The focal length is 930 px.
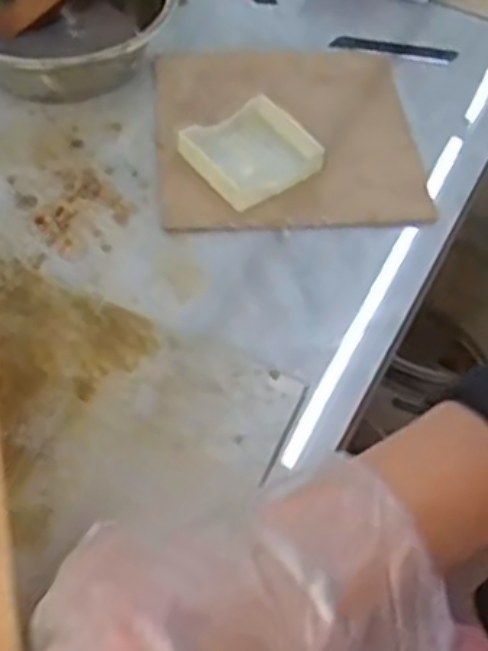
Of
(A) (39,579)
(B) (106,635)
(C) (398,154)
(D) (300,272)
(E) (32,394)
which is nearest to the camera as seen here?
(B) (106,635)

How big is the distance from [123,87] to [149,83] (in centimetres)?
2.0

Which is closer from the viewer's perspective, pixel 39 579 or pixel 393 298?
pixel 39 579

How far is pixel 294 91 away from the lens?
0.662 metres

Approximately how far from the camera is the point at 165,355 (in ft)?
1.712

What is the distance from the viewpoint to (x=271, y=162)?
624mm

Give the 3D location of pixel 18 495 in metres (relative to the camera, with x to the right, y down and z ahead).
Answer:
(-0.112, 0.084, 0.473)

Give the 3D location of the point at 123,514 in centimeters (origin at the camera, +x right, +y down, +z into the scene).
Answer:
(-5.8, 9.1, 46.1)

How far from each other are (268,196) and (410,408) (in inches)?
23.77

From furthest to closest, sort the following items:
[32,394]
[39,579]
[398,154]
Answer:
[398,154]
[32,394]
[39,579]

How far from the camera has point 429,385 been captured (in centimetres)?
109.0

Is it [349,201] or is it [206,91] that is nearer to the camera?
[349,201]

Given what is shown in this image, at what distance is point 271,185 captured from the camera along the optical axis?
0.612 m

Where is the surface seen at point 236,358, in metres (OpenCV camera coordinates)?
(-0.004, 0.018, 0.527)

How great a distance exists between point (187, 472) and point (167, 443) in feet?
0.066

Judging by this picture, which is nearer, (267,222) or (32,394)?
(32,394)

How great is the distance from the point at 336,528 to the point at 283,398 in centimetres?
20.9

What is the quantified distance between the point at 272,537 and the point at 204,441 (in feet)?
0.605

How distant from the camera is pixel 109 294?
1.827 feet

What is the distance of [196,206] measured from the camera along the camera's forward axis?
23.51 inches

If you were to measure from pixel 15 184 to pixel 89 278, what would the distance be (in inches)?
3.87

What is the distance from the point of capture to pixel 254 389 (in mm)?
514

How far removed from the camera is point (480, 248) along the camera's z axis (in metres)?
1.290
